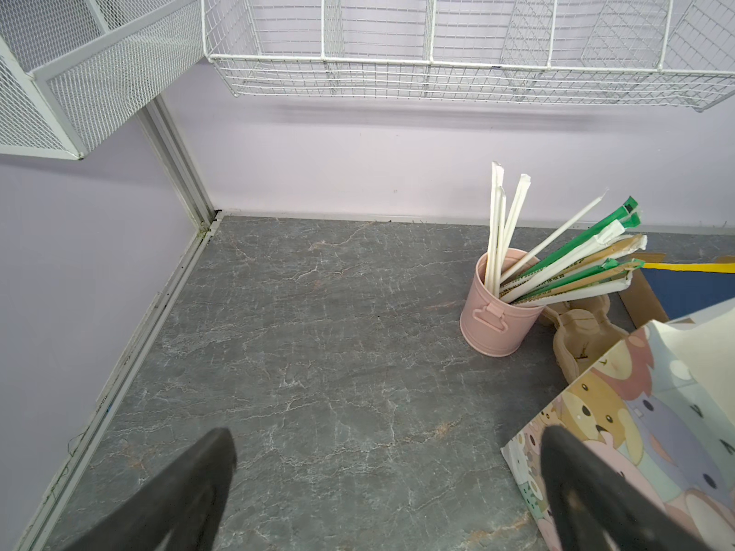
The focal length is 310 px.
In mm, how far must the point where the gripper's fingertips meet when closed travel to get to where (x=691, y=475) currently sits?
184

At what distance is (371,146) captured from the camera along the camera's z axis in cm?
55.4

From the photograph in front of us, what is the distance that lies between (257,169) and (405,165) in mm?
286

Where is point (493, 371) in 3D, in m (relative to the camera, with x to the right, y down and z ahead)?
(0.176, 0.124, 0.426)

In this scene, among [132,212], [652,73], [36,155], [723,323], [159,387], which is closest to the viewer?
[723,323]

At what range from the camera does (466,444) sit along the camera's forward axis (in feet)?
1.223

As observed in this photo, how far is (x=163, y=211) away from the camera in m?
0.576

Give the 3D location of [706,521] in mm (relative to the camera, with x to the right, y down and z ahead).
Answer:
(175, 119, 154)

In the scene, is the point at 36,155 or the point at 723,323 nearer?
the point at 723,323

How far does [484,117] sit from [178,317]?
57.9 centimetres

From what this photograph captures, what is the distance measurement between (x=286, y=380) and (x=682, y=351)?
40.0cm

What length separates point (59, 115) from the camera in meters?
0.234

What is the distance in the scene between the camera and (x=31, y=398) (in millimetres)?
385

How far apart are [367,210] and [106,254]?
43.4 centimetres

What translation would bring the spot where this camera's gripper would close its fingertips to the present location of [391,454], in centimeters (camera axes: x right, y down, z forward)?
(2.6, 14.9, 27.6)

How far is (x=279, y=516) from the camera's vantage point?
340mm

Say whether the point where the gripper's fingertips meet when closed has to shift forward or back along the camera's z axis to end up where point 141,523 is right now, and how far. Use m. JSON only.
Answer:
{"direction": "back", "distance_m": 0.031}

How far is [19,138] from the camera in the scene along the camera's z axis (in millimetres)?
245

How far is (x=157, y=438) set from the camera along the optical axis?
1.291 feet

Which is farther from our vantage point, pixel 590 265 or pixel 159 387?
pixel 159 387

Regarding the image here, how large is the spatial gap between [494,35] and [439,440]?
51.0 cm

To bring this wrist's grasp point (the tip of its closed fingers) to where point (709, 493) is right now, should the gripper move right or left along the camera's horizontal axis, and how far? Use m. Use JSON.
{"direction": "right", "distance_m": 0.169}

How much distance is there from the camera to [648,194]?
57.1 centimetres

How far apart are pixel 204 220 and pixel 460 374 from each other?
1.898 feet

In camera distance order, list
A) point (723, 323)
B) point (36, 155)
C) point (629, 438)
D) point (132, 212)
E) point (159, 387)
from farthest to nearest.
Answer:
point (132, 212) → point (159, 387) → point (36, 155) → point (629, 438) → point (723, 323)

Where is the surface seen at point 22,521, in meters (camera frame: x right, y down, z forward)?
(-0.395, 0.264, 0.378)
